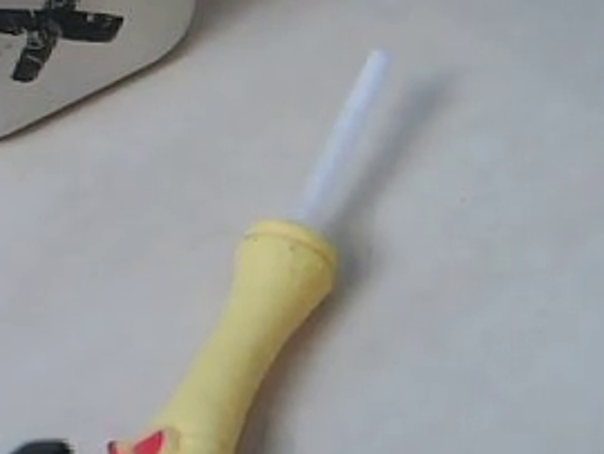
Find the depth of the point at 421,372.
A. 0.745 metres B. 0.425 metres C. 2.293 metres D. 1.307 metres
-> B
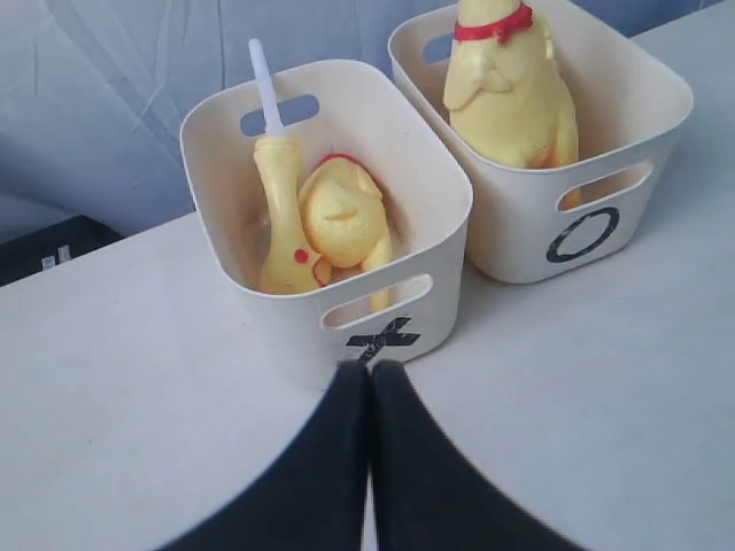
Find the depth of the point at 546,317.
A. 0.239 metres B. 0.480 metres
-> B
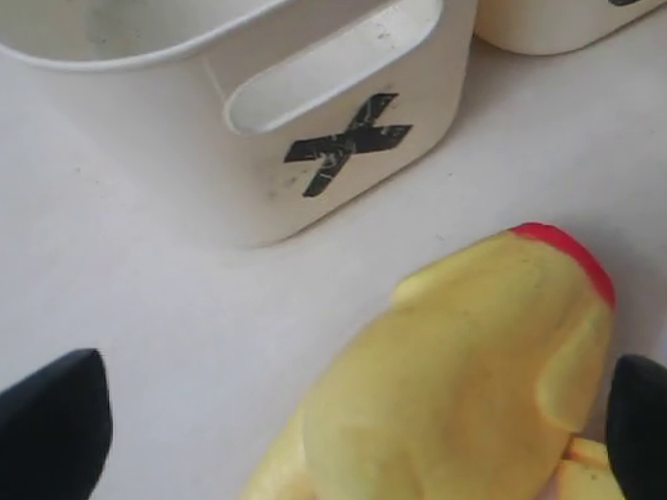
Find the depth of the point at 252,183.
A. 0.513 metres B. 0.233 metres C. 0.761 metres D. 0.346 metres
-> B
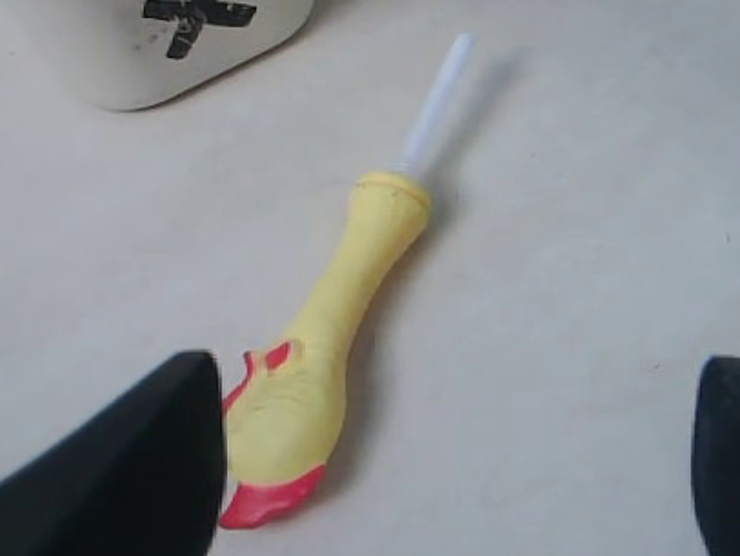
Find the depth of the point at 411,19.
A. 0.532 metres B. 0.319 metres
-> A
